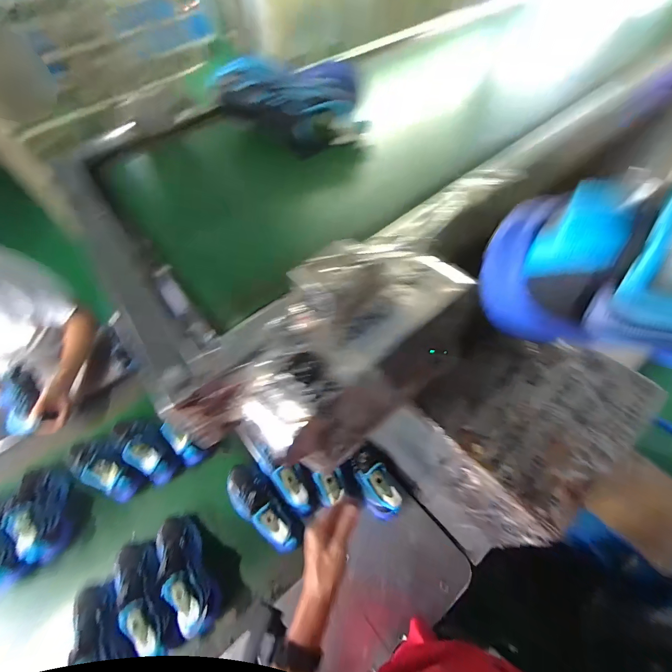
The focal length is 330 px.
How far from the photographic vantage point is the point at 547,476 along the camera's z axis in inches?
16.99

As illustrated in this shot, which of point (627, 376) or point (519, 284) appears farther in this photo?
point (627, 376)

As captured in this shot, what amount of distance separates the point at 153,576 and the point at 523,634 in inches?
50.40

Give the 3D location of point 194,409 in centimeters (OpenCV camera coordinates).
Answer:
(-12.6, 6.5, 29.1)

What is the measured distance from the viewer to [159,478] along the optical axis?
851 mm

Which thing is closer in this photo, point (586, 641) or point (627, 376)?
point (627, 376)

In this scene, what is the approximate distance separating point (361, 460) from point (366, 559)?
0.22 meters

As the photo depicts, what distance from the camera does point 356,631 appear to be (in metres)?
0.68

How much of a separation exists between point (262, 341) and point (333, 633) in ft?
2.30

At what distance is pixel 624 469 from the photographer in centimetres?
107.6

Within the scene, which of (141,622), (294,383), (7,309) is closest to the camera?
(294,383)

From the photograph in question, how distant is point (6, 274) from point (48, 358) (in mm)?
322

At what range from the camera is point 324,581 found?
424mm

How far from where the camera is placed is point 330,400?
0.28 meters

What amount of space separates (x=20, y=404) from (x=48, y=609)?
25.05 inches

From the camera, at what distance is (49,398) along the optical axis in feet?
2.99

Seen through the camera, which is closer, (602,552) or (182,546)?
(182,546)

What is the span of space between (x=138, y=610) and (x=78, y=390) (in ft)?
2.22

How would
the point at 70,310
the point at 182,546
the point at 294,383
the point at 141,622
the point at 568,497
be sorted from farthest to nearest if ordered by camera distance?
the point at 70,310
the point at 182,546
the point at 141,622
the point at 568,497
the point at 294,383

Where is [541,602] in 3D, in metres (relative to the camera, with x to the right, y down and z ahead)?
(0.726, 0.943, 1.159)

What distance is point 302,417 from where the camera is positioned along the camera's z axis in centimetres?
27.6

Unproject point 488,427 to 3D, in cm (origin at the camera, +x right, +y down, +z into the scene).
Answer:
(21.8, 13.2, 47.0)

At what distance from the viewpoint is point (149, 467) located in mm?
804
